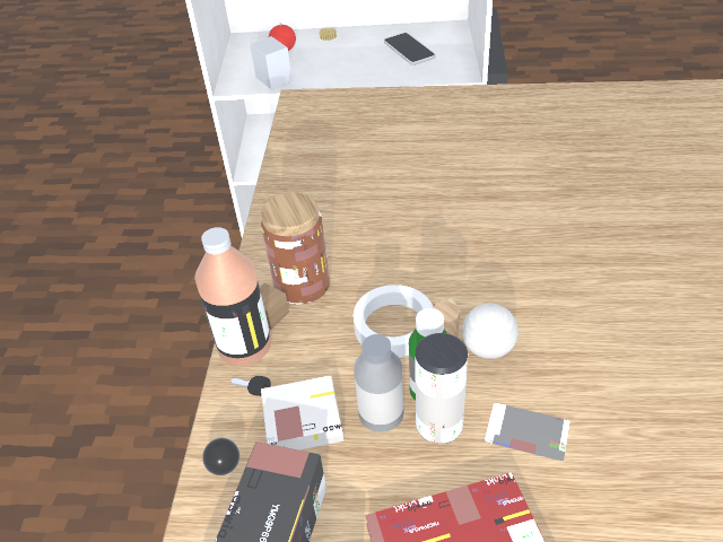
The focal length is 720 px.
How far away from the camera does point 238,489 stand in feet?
2.29

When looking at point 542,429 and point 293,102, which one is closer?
point 542,429

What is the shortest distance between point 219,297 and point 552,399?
399mm

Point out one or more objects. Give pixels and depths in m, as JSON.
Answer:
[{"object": "bottle", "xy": [232, 300], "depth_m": 0.814}, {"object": "box", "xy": [302, 413], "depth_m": 0.807}, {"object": "card", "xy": [528, 431], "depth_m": 0.802}, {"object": "key", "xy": [253, 384], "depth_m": 0.868}]

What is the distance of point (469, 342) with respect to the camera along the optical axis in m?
0.85

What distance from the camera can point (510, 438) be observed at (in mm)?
797

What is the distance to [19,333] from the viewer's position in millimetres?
2218

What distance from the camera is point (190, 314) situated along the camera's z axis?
223.2cm

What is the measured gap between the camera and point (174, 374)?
2068mm

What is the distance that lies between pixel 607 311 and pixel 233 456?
49.9 cm

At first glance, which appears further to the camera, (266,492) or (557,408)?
(557,408)

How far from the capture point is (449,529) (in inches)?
27.79

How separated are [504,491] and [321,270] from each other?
0.36 meters

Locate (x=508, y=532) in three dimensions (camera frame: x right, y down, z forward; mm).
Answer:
(143, 254, 700)

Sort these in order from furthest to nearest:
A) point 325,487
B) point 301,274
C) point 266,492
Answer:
point 301,274 > point 325,487 > point 266,492

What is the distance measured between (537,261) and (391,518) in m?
0.43

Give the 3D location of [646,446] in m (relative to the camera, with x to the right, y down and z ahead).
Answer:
(0.309, 0.190, 0.781)

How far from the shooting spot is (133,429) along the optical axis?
6.370 ft
